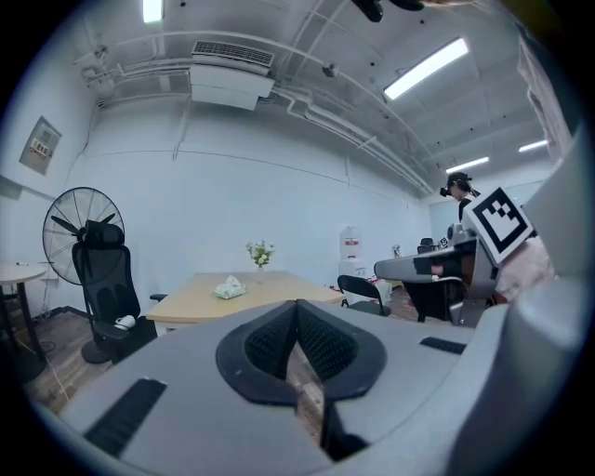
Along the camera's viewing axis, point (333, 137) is 230 cm out.
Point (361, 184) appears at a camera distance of 249 cm.
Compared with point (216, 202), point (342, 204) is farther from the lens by 82 cm.
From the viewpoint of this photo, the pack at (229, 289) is 68 cm away.
